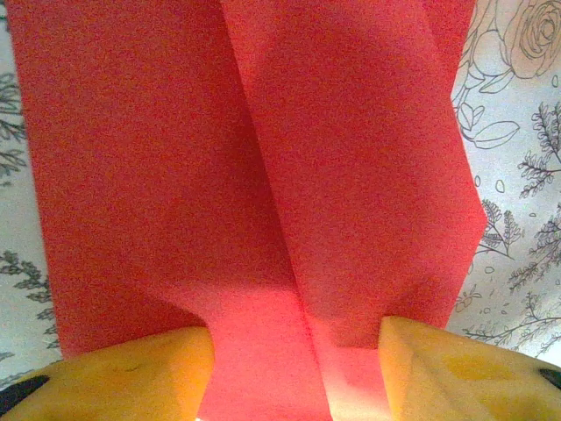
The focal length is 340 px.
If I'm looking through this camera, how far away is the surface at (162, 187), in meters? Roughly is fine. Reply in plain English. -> In this image, the depth of the surface at (162, 187) is roughly 0.07 meters.
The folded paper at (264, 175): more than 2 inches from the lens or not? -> Yes.
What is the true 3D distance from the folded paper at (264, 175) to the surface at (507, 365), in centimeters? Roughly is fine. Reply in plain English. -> A straight line from the folded paper at (264, 175) to the surface at (507, 365) would be 6 centimeters long.
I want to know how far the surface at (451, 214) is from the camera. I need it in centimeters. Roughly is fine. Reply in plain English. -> The surface at (451, 214) sits 9 centimeters from the camera.
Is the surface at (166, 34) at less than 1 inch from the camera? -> No.
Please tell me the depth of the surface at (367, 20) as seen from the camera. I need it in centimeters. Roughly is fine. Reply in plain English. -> The surface at (367, 20) is at a depth of 7 centimeters.
